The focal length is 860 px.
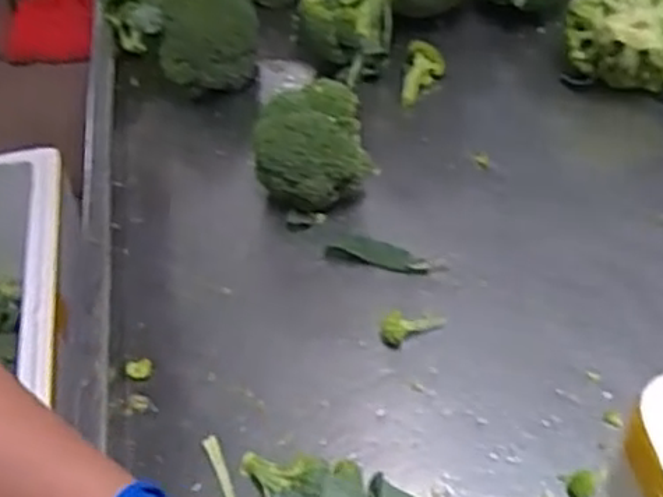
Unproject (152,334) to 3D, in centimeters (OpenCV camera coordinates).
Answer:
(-14.2, 6.8, 68.8)

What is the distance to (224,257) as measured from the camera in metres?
0.743

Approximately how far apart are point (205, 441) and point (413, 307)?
0.637 feet

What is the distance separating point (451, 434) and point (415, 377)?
54 mm

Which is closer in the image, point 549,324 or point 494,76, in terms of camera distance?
point 549,324

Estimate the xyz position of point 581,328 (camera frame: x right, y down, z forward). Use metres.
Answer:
(0.203, 0.065, 0.690)

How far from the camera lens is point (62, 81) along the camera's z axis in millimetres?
2097

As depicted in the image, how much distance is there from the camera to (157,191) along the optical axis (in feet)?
2.661

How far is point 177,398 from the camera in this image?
65.6cm

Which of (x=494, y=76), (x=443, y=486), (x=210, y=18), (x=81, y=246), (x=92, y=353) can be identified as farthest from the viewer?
(x=81, y=246)

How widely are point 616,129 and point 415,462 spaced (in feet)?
1.354

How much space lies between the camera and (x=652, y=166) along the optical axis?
0.795m

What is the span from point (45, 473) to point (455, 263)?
1.406ft

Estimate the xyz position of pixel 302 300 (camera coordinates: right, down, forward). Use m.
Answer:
(-0.024, 0.043, 0.703)

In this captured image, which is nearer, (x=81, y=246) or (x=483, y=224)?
(x=483, y=224)

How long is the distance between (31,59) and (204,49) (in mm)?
1441

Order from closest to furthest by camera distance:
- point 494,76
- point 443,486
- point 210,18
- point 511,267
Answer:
point 443,486 → point 511,267 → point 210,18 → point 494,76

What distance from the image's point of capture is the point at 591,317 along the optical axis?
2.283 ft

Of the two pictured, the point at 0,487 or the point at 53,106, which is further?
the point at 53,106

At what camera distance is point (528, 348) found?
2.223ft

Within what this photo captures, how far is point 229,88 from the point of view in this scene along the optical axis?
0.860 m

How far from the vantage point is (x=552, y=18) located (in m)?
0.914

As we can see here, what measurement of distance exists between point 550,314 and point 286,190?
0.809 feet
